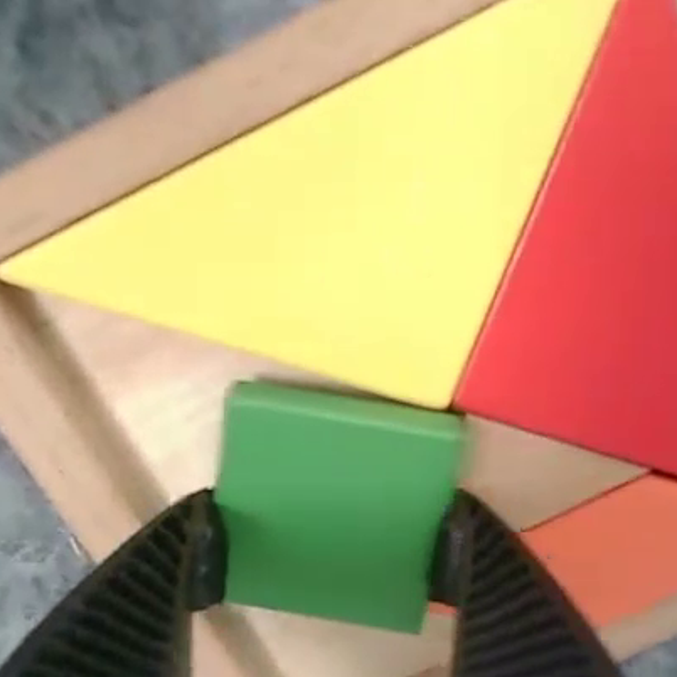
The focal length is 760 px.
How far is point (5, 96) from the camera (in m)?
0.110
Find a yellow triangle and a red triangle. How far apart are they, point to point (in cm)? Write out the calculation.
Yellow triangle: at (337, 245), depth ~ 11.0 cm
Red triangle: at (622, 347), depth ~ 12.0 cm
Gap in the image plane ~ 4.7 cm
Depth gap = 12.0 - 11.0 = 1.0 cm
Total distance = sqrt(gap in the image plane**2 + depth gap**2) = sqrt(4.7**2 + 1.0**2) = 4.8 cm
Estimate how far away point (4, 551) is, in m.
0.133
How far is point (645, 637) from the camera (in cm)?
14.3
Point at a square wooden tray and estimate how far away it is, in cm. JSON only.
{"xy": [101, 398], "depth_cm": 12.3}
